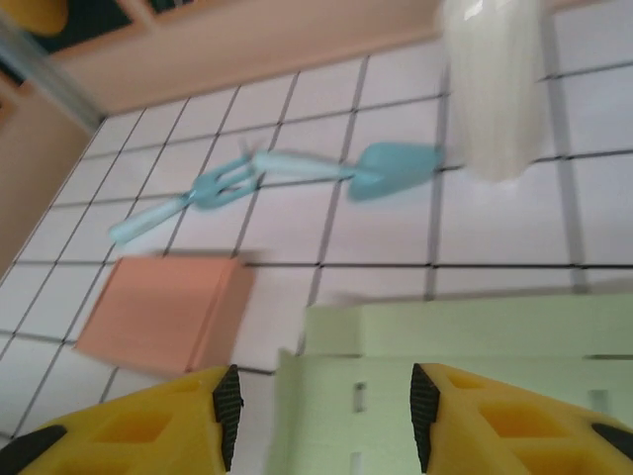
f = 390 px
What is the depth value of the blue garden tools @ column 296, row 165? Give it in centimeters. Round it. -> About 41 centimeters.
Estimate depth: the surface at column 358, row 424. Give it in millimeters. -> About 273 millimeters.
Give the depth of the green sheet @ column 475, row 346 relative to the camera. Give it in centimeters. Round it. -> About 27 centimeters.
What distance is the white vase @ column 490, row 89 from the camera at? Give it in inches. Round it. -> About 10 inches.
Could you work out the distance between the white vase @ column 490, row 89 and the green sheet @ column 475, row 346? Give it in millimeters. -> About 173 millimeters.
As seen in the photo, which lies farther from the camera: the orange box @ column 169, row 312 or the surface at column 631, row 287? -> The orange box @ column 169, row 312.
